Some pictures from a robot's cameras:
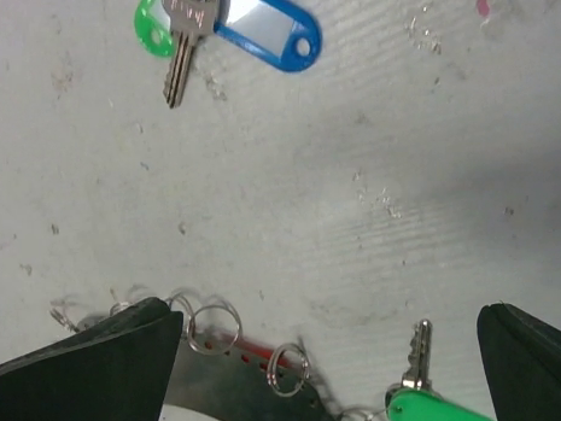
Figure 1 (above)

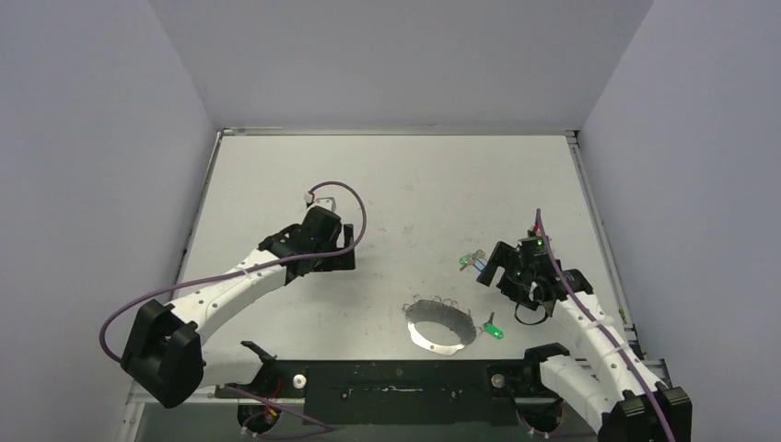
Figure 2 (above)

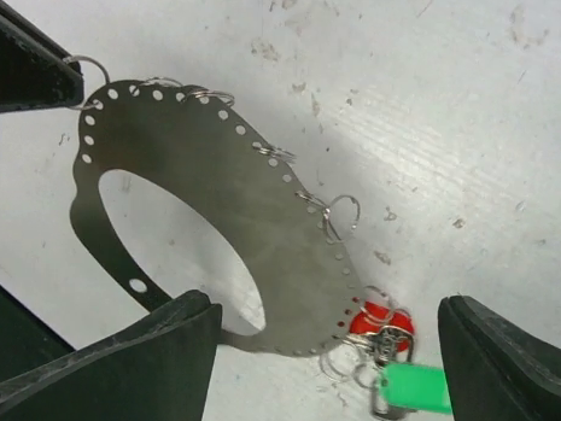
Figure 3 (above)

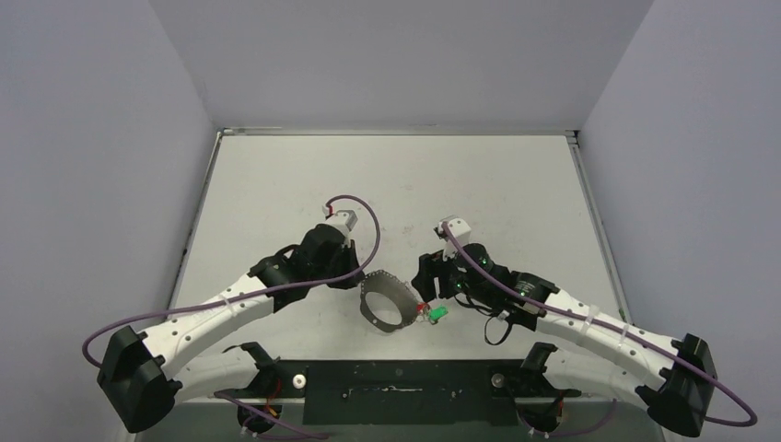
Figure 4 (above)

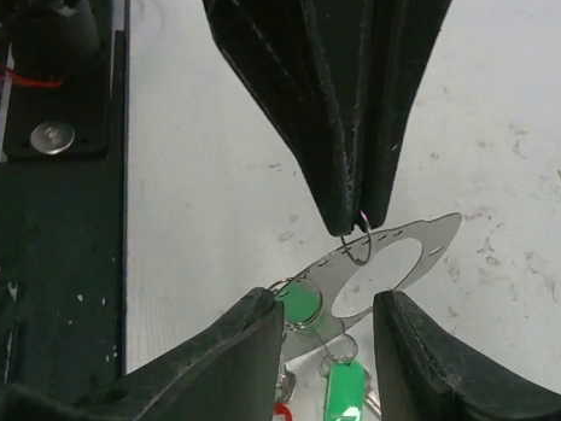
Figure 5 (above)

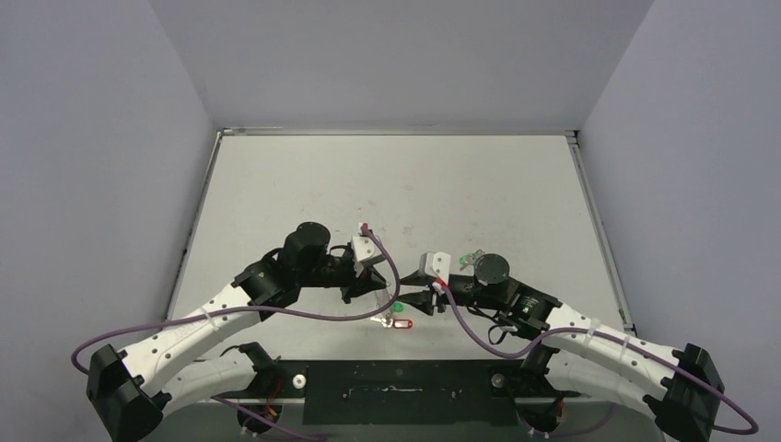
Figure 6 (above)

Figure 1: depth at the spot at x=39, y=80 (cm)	24.3
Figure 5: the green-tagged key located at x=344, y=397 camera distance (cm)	29.6
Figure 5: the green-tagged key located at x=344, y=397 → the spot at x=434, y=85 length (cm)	29.8
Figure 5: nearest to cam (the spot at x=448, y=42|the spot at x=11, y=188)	spot at x=11, y=188
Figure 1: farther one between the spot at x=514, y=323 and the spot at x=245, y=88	spot at x=245, y=88
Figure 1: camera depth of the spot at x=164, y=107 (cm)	22.0
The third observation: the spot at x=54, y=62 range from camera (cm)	20.4
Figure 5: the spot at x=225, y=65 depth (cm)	46.3
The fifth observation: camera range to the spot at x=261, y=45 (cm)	15.1
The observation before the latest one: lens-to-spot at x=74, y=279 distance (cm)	35.3
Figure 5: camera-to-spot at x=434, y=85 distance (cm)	46.7
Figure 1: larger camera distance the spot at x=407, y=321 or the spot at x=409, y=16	spot at x=407, y=321
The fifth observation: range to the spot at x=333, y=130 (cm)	13.9
